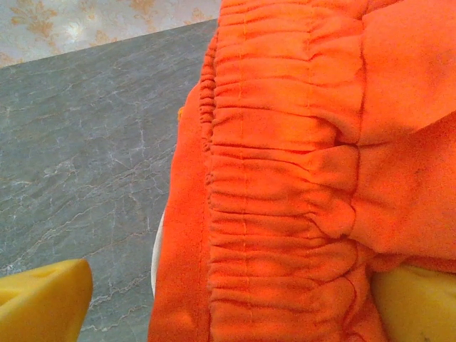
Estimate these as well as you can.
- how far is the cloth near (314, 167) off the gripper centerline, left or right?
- 0.8 inches to the right
